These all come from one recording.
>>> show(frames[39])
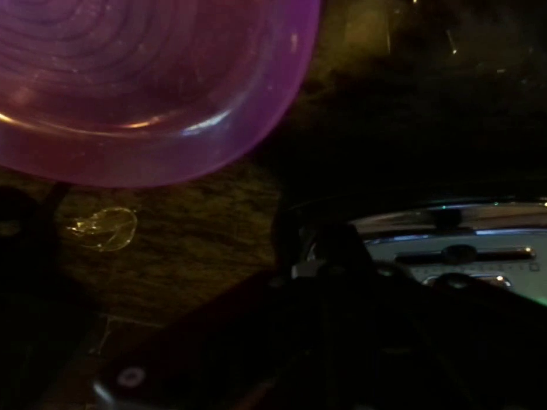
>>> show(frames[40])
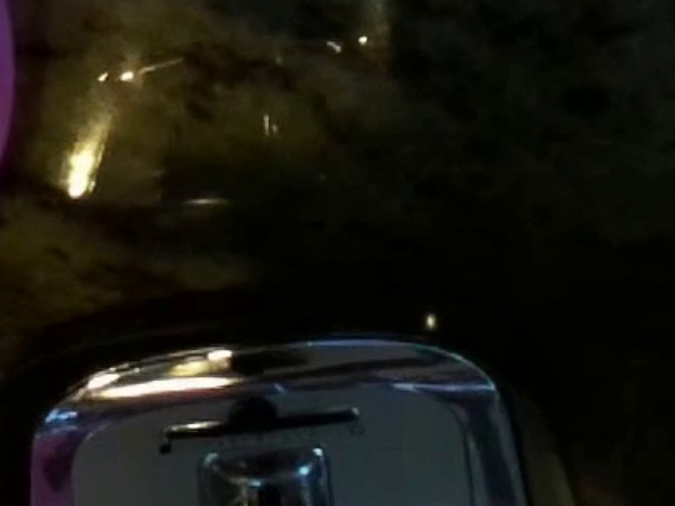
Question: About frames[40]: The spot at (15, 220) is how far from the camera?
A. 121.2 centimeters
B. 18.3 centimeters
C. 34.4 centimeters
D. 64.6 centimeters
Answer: C. 34.4 centimeters

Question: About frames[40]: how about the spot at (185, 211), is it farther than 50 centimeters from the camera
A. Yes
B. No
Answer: B. No

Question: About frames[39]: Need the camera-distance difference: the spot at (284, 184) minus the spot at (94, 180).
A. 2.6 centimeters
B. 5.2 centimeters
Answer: B. 5.2 centimeters

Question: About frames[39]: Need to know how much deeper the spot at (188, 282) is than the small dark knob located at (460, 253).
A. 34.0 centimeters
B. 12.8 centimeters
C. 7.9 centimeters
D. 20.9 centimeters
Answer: D. 20.9 centimeters

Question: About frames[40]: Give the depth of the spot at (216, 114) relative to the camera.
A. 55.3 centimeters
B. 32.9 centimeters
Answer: B. 32.9 centimeters

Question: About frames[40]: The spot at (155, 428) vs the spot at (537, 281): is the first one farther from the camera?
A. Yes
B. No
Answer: B. No

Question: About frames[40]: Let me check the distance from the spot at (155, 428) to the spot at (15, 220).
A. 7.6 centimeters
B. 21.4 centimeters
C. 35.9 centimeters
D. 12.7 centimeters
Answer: A. 7.6 centimeters

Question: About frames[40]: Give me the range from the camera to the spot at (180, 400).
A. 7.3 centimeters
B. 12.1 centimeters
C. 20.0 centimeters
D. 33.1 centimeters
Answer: D. 33.1 centimeters

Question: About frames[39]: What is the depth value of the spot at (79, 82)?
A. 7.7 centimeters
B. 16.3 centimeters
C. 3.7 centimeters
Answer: B. 16.3 centimeters

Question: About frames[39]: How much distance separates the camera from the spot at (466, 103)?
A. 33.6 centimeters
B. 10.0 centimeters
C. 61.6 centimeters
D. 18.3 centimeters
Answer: D. 18.3 centimeters

